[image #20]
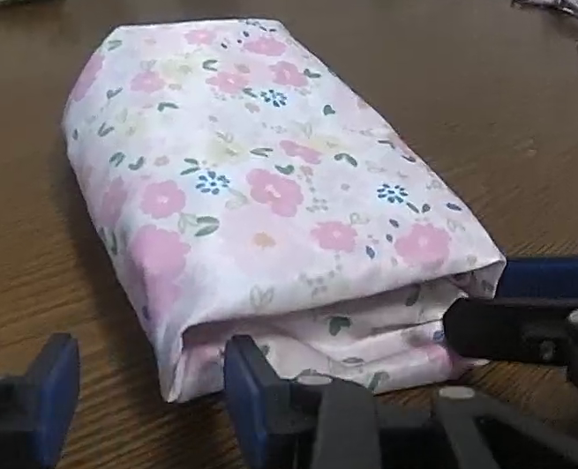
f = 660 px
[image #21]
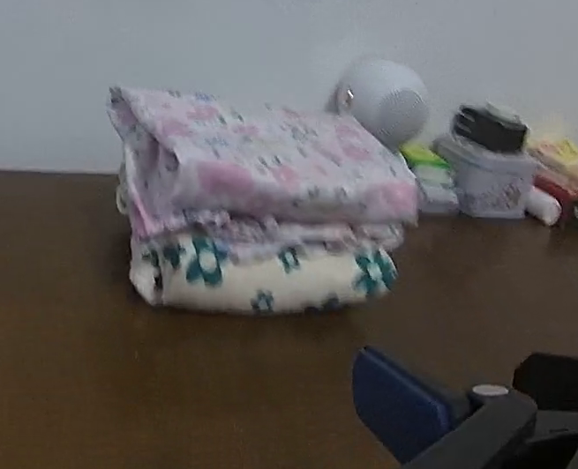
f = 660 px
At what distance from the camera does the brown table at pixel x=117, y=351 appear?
31.6 cm

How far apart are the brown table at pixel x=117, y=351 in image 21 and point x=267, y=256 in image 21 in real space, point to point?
10.1 cm

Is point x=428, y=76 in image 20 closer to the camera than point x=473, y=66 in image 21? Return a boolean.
True

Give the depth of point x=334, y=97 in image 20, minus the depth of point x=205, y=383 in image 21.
-8.2 cm

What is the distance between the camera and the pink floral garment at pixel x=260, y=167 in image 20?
18.9 cm

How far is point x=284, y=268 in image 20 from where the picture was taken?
15.9 cm

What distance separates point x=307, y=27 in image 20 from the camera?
48.3 cm

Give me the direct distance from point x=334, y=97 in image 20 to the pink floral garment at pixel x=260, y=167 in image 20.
5.7 cm

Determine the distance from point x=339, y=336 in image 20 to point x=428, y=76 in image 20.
29.7 cm

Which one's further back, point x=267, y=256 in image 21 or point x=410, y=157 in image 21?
Point x=410, y=157 in image 21

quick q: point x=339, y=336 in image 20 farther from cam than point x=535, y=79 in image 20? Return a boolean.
False

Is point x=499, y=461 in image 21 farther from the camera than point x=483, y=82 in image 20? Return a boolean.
False

